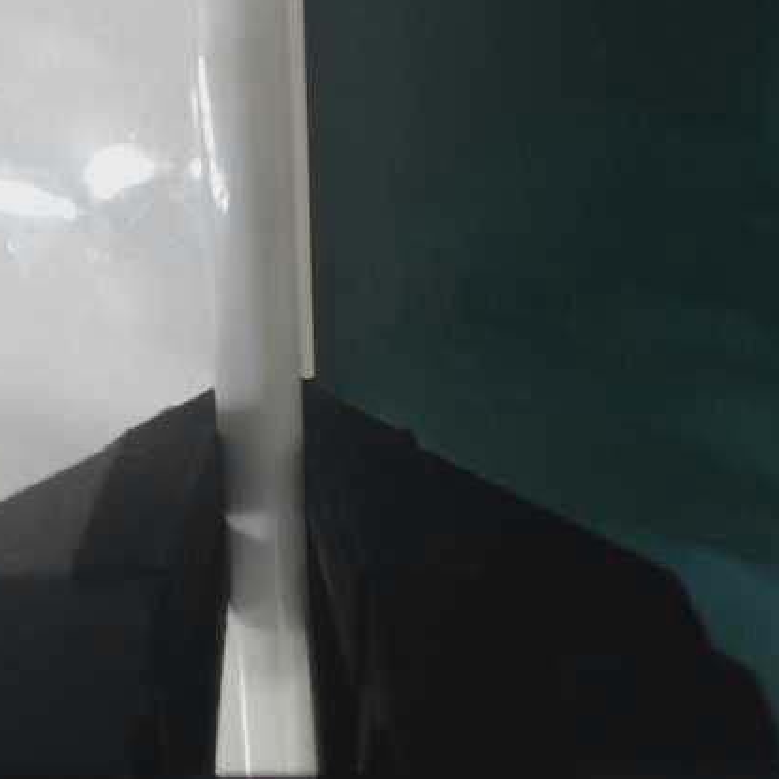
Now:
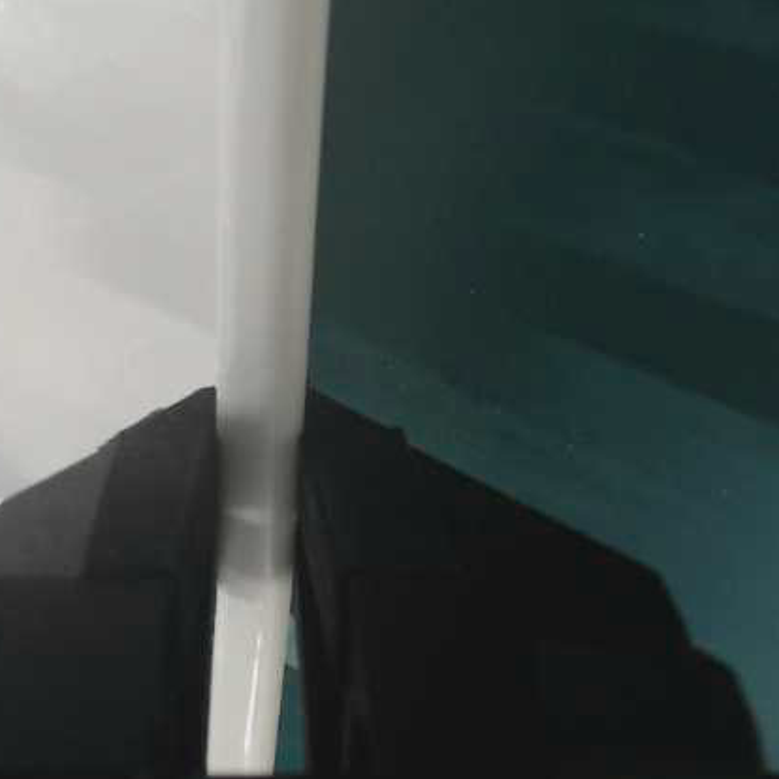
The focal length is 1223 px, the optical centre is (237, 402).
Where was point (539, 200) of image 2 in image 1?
[573, 19]
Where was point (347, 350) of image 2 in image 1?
[411, 245]
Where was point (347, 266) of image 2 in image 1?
[395, 145]
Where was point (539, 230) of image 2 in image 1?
[580, 56]
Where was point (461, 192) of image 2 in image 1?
[493, 30]
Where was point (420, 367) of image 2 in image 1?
[486, 250]
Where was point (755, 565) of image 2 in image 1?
out of view
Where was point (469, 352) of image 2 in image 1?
[533, 222]
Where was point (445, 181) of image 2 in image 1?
[474, 21]
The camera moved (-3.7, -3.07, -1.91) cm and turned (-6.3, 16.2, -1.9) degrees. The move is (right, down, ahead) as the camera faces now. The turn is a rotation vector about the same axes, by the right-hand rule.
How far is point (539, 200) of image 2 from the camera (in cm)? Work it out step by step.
Same point in image 1: (573, 19)
Lens distortion: small
Corrected for the turn = (573, 19) rotated by (6.3, -16.2, 1.9) degrees = (240, -111)
Disparity in y = -111 - 200 = -311 px
Pixels from centre = -111 - 402 = -513 px
Depth = (focal length * move down - pixels from centre * move ahead) / disparity = (1223 * (-3.07) - (-513) * (-1.91)) / (-311) = (-3754.61 - 979.83) / (-311) = -4734.44 / (-311) = 15.2 cm
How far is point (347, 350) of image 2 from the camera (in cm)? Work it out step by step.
Same point in image 1: (411, 245)
Lens distortion: small
Corrected for the turn = (411, 245) rotated by (6.3, -16.2, 1.9) degrees = (70, 105)
Disparity in x = 70 - 347 = -277 px
Pixels from centre = 70 - 237 = -167 px
Depth = (focal length * move right - pixels from centre * move ahead) / disparity = (1223 * (-3.7) - (-167) * (-1.91)) / (-277) = (-4525.1 - 318.97) / (-277) = -4844.07 / (-277) = 17.5 cm
